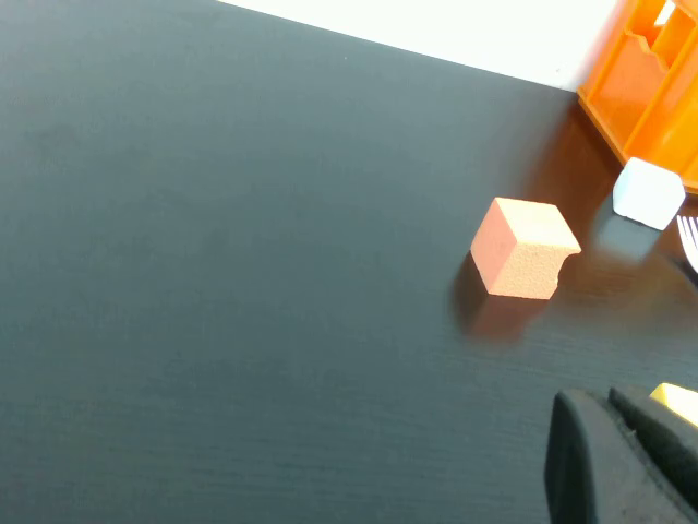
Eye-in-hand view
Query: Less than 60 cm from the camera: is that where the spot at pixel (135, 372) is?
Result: yep
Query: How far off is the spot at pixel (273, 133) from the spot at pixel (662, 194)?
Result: 26.3 cm
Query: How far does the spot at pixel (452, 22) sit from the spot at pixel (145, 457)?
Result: 46.8 cm
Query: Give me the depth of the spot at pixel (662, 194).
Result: 44.6 cm
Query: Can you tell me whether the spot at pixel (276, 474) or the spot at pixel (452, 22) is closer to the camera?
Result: the spot at pixel (276, 474)
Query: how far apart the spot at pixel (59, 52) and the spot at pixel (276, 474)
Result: 31.8 cm
